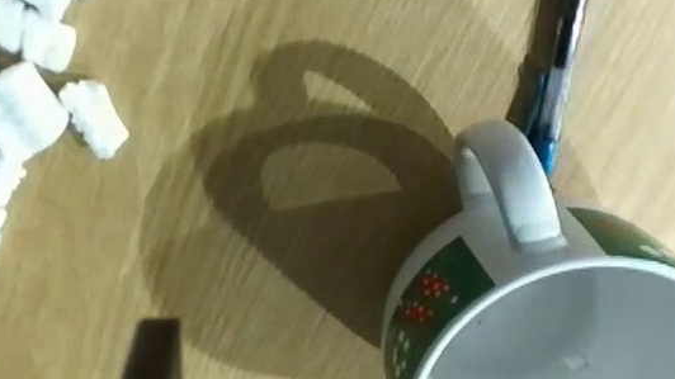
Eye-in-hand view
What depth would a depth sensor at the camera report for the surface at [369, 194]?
14.6 in
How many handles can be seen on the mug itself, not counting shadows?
The mug has one visible handle.
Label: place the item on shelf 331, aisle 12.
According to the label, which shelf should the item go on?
Shelf 331
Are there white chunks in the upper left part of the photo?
Yes, there are.
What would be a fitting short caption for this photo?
Mug casting shadows on a wooden surface
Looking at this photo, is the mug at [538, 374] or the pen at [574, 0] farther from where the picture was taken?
The mug
